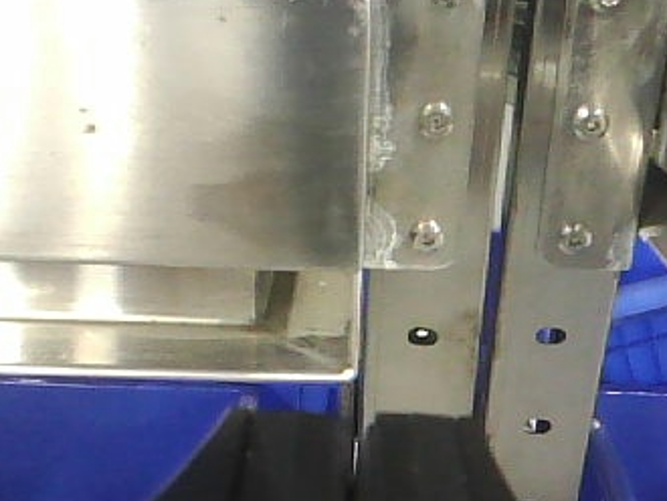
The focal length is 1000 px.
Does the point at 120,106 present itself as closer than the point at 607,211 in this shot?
Yes

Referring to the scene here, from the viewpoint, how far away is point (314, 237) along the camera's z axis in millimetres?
248

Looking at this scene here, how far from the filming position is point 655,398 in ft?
3.086

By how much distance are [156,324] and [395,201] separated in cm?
12.4

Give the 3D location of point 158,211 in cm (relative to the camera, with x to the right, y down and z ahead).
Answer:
(-4.3, -1.0, 24.4)

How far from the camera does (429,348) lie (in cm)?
41.7

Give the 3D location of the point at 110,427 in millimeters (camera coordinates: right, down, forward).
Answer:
(-200, 159, 893)

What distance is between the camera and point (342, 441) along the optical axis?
10.9cm

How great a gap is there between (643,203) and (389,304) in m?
0.108

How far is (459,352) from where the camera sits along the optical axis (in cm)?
41.9

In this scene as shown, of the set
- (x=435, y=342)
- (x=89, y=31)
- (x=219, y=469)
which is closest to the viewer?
(x=219, y=469)

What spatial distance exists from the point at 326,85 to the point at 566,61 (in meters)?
0.163

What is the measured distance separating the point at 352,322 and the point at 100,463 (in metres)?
0.679

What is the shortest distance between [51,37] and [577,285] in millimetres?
255

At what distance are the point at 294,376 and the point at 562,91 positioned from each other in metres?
0.154

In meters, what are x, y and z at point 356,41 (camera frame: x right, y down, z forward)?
(0.005, -0.048, 0.231)

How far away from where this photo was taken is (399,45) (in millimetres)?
350

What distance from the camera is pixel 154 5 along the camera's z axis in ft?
0.740

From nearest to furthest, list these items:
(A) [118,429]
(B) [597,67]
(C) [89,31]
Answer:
(C) [89,31]
(B) [597,67]
(A) [118,429]

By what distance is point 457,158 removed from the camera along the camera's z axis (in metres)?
0.366

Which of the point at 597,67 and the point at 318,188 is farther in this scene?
the point at 597,67

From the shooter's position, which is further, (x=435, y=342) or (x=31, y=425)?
(x=31, y=425)

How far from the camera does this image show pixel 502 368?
1.399 feet
